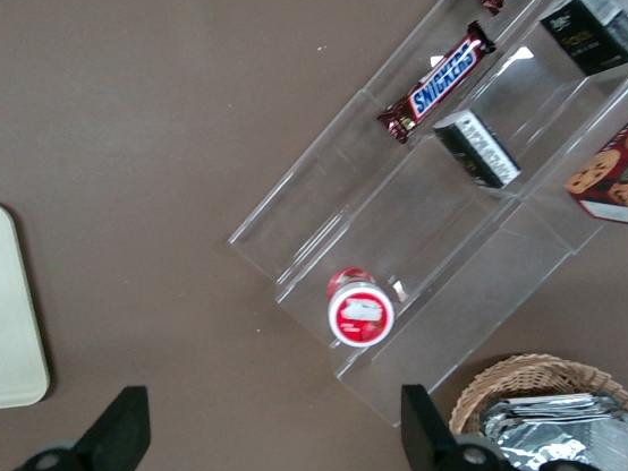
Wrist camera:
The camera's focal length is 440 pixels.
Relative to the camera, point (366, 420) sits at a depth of 57 cm.
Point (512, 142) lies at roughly 51 cm from the camera.
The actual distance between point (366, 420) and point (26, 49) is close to 61 cm.
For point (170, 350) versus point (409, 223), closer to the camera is point (409, 223).
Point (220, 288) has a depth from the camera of 54 cm.
